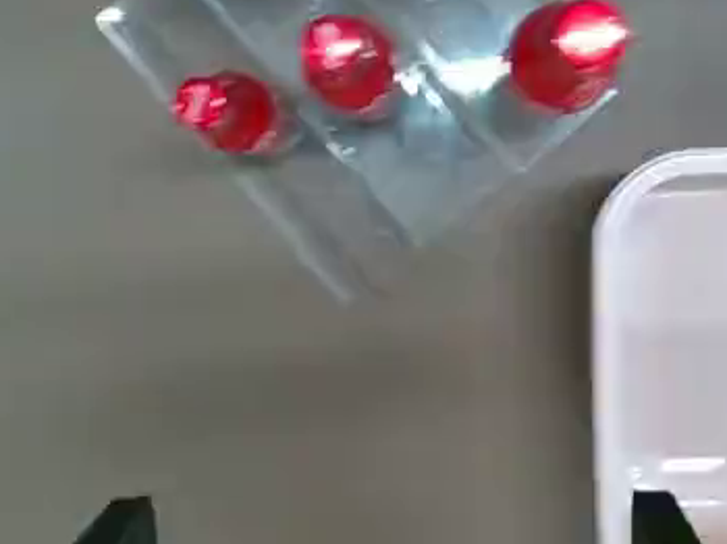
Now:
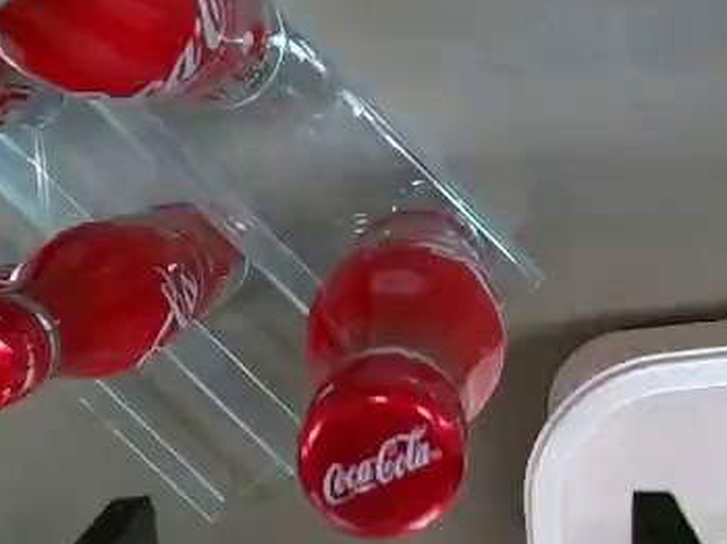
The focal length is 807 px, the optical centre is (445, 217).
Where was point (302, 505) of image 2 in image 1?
[408, 303]
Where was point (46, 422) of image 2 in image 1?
[223, 229]
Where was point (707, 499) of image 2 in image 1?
[709, 313]
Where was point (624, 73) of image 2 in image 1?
out of view
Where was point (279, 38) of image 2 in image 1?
out of view
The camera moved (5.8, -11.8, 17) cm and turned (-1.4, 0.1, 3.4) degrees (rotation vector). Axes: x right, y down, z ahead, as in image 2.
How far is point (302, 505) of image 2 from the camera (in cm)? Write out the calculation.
Match in image 1: (408, 303)
Lens distortion: small
Corrected for the turn = (408, 303) rotated by (1.4, -0.1, -3.4) degrees = (411, 285)
Parallax in y = 285 − 505 = -220 px
Pixels from centre = 285 − 217 = 68 px
Depth = (focal length × move down − pixels from centre × move ahead) / parallax = (807 × (-11.8) − 68 × 17) / (-220) = (-9522.6 − 1156) / (-220) = -10678.6 / (-220) = 48.5 cm
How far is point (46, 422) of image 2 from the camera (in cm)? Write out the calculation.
Match in image 1: (223, 229)
Lens distortion: small
Corrected for the turn = (223, 229) rotated by (1.4, -0.1, -3.4) degrees = (222, 222)
Parallax in y = 222 − 422 = -200 px
Pixels from centre = 222 − 217 = 5 px
Depth = (focal length × move down − pixels from centre × move ahead) / parallax = (807 × (-11.8) − 5 × 17) / (-200) = (-9522.6 − 85) / (-200) = -9607.6 / (-200) = 48.0 cm
